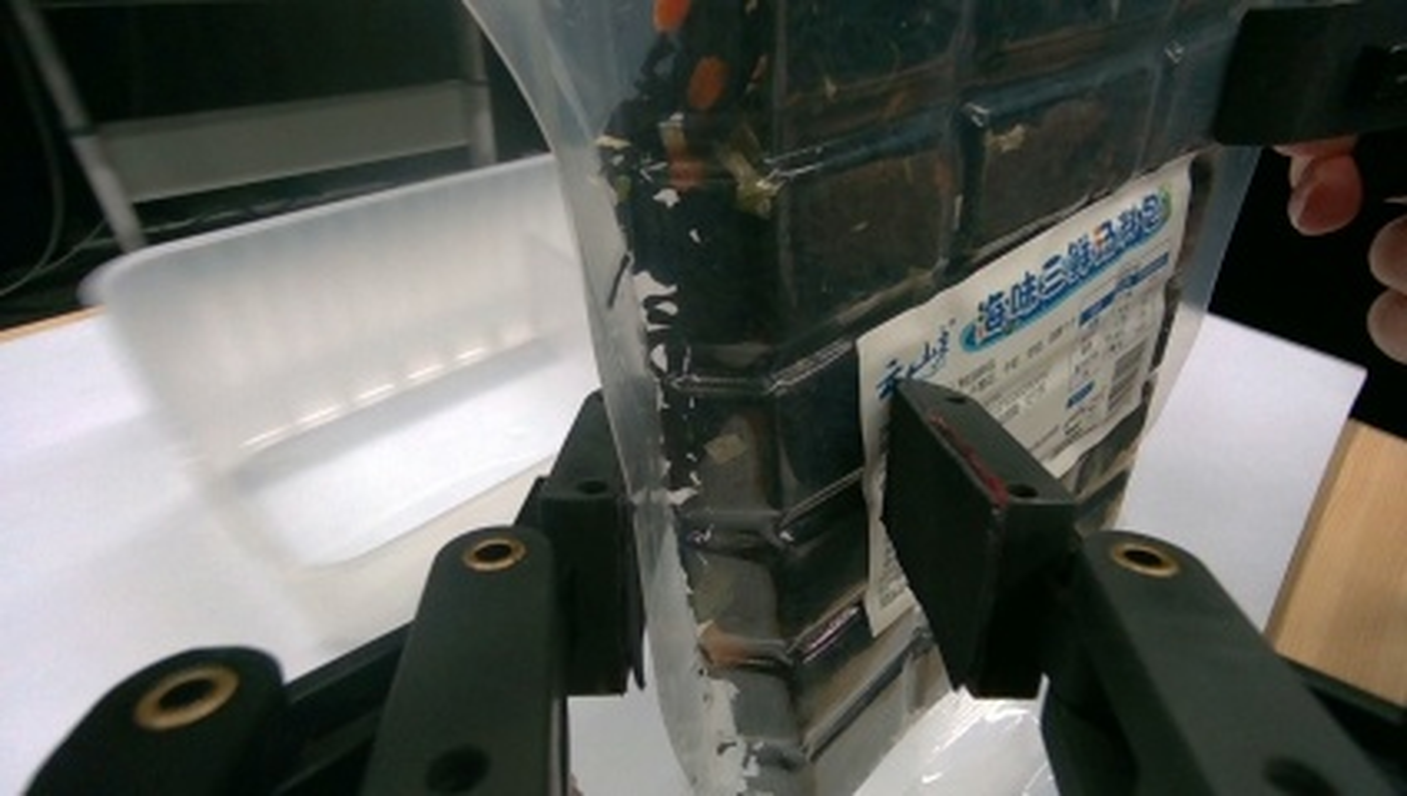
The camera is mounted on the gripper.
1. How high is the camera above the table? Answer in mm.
222 millimetres
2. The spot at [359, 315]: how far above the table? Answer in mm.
43 millimetres
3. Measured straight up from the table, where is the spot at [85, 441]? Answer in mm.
0 millimetres
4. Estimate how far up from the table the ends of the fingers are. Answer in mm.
147 millimetres
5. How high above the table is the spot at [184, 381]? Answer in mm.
43 millimetres
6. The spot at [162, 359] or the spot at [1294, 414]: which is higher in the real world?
the spot at [162, 359]
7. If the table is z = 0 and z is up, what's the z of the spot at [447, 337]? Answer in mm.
18 millimetres
